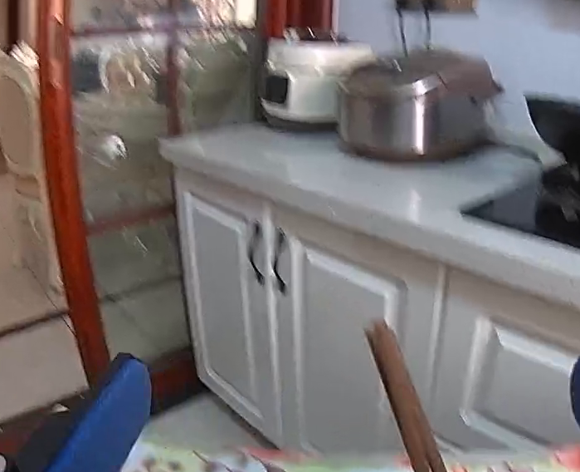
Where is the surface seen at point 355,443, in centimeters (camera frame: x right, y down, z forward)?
(12.1, 41.4, 96.1)

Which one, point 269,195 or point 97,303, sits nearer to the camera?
point 269,195

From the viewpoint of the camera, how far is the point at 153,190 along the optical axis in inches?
55.00

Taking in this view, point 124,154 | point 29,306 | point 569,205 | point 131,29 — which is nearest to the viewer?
point 569,205

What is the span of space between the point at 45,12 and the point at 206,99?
0.556m

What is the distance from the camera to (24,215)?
2.329 metres

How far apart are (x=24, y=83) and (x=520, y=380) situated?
1.990 m

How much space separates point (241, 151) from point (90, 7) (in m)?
0.545

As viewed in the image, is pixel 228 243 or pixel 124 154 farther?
pixel 124 154

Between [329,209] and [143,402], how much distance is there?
0.699 m

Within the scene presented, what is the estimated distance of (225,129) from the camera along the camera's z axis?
4.433 feet

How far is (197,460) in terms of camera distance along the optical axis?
0.409 metres

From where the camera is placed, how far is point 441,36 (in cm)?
119.1

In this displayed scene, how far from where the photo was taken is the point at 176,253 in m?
1.508

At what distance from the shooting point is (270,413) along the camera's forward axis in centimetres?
118.2

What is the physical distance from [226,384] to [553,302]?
0.962m

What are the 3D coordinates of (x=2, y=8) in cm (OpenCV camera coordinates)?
(-323.3, -237.8, 456.0)

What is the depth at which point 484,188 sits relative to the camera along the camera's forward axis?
0.816 m

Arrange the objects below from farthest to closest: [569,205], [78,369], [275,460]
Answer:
[78,369]
[569,205]
[275,460]

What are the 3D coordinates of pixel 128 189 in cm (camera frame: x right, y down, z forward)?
(-44.0, -12.0, 133.8)

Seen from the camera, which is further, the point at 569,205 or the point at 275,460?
the point at 569,205

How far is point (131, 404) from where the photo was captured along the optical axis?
4.28 inches

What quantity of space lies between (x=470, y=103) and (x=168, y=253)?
3.127 feet
